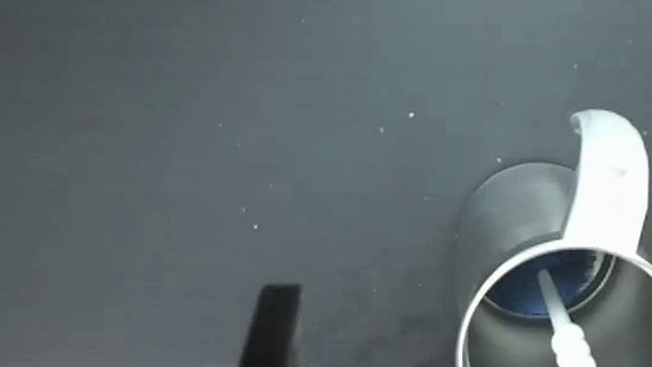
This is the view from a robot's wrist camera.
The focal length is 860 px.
<question>Can you measure the spot at 190,237 to the spot at 354,107 (centimeters)? Write numbers in words.</question>
<answer>fourteen centimetres</answer>
<question>How much distance separates the camera from the spot at 354,107 (centimeters)? Write numbers in words.</question>
<answer>fifty-four centimetres</answer>
<question>What depth would a depth sensor at the camera report for the spot at 382,24 (centimeters)? Write numbers in words.</question>
<answer>fifty-three centimetres</answer>
<question>Checking: how far is the spot at 11,297 from my camera right now (centimeters)? Write numbers in words.</question>
<answer>sixty centimetres</answer>
<question>If I'm looking through this camera, how far away is the spot at 190,237 (centimeters)? Write numbers in words.</question>
<answer>fifty-seven centimetres</answer>
<question>Compute the depth of the spot at 551,100 in camera coordinates. Report lengths in centimeters. Write numbers in words.</question>
<answer>fifty-one centimetres</answer>
